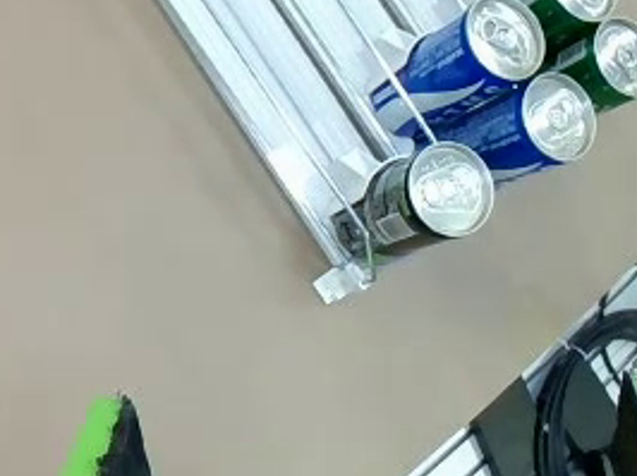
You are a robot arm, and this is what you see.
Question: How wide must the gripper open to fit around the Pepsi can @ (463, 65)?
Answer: 49 millimeters.

